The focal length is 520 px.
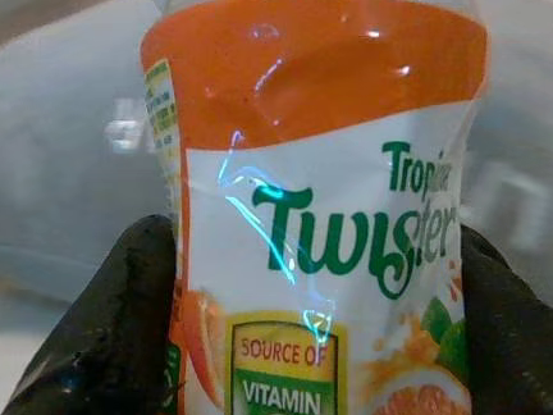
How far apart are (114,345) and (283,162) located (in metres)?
0.031

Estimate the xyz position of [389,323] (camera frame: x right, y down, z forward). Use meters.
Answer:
(0.014, 0.014, 0.065)

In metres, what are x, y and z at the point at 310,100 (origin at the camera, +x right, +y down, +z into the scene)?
(0.004, -0.013, 0.065)

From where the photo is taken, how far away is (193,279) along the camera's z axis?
69mm

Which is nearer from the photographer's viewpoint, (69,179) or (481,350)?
(481,350)

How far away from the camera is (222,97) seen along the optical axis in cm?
6.7

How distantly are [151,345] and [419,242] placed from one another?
0.038 meters

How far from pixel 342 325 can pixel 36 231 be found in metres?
0.182

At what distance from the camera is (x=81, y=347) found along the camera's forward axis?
0.064m

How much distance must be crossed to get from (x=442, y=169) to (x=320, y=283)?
0.074 ft

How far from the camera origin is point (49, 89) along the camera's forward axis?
0.204 m

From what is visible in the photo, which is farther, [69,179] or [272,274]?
[69,179]

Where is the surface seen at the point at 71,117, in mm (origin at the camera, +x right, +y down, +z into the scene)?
(-79, -34, 201)

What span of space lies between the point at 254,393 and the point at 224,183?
2.6 cm

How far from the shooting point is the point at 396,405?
6.6 centimetres

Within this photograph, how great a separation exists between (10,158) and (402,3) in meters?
0.190

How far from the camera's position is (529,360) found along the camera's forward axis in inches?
2.59

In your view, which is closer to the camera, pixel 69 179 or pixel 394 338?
pixel 394 338

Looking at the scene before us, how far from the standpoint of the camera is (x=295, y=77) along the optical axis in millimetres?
65

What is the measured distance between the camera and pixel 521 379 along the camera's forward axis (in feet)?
0.213

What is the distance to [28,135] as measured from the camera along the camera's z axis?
208 mm
